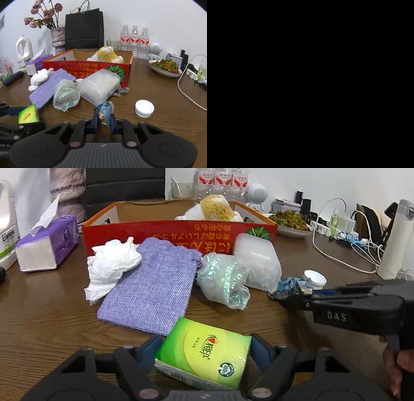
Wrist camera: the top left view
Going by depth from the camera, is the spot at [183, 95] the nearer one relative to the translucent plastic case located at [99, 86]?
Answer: No
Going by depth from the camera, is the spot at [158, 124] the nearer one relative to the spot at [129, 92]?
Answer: Yes
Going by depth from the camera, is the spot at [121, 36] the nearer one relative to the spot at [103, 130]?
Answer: No
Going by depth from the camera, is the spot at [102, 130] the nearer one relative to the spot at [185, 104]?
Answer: Yes
